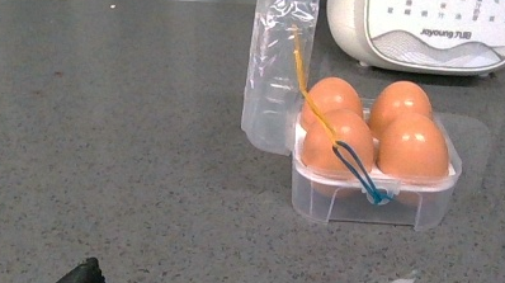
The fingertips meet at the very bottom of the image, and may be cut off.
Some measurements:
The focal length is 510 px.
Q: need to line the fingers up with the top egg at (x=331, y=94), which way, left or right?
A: right
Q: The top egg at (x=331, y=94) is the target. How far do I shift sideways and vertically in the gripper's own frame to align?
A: right: 3.4 centimetres, then down: 4.9 centimetres
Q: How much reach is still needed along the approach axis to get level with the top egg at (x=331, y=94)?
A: 22.6 centimetres
